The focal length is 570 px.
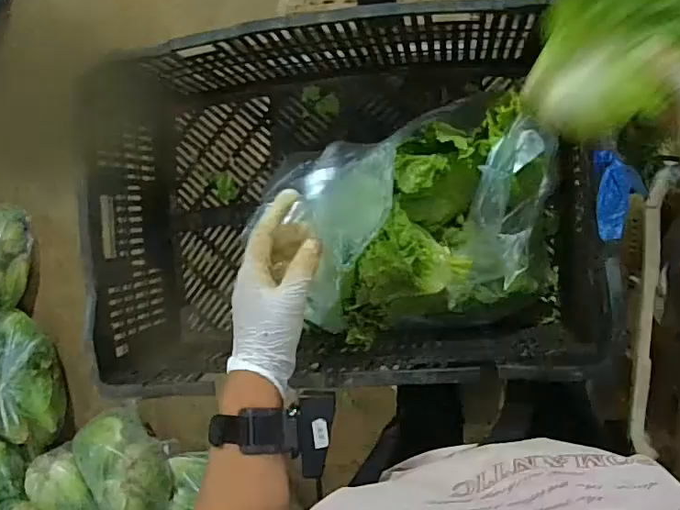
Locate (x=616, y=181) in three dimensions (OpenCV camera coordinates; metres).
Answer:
(0.265, -0.081, 0.504)

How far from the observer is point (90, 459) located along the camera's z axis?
3.914 feet

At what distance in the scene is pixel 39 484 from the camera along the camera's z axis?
46.92 inches

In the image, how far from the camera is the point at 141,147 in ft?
2.59

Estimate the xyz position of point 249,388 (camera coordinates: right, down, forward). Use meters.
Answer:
(-0.072, 0.101, 0.427)

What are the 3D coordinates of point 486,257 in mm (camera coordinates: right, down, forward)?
(158, 2, 599)

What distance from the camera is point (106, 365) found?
2.075 feet

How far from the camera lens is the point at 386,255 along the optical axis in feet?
1.81

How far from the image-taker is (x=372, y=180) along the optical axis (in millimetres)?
561

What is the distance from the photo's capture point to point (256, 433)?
1.355 ft

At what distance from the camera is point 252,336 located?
436 millimetres

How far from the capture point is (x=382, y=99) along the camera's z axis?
75.5cm
